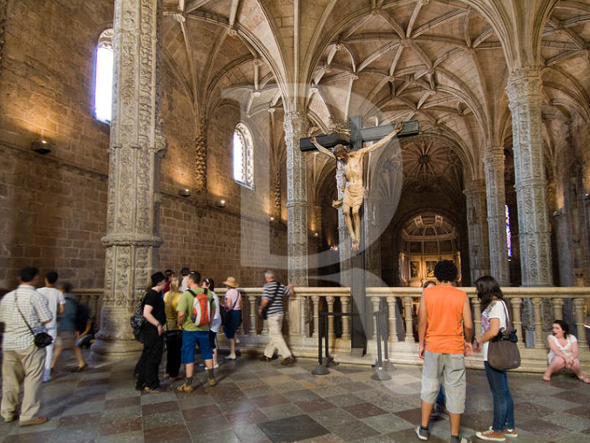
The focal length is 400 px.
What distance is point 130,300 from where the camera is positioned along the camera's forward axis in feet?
19.4

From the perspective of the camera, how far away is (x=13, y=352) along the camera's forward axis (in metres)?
3.76

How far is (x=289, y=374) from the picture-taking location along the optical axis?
5.53 m

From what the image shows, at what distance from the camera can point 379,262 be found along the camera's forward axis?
28358 mm

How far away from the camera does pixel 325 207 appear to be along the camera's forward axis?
31.5 metres

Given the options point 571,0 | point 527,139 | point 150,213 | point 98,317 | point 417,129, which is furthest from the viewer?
point 571,0

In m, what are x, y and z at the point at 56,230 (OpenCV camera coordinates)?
(-6.26, 0.24, 10.43)

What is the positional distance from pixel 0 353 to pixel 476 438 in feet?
26.2

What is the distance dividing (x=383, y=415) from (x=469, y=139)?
23.2m

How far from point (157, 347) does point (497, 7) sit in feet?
41.6

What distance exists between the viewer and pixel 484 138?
19.0 metres

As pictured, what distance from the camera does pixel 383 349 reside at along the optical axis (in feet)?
20.2

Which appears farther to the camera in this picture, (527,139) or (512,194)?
(512,194)

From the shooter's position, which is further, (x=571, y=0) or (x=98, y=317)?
(x=571, y=0)

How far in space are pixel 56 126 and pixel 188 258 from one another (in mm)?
6624

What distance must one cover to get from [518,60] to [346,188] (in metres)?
8.67

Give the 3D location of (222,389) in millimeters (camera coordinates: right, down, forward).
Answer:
(-872, 2024, 4776)

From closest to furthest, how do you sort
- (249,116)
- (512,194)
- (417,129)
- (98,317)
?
1. (417,129)
2. (98,317)
3. (249,116)
4. (512,194)

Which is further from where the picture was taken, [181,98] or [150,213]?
[181,98]

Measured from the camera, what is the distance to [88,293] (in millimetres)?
8531

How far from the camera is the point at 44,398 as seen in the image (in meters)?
4.40

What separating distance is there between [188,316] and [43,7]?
401 inches

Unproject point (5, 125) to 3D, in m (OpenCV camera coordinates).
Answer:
(-6.82, -2.27, 9.39)
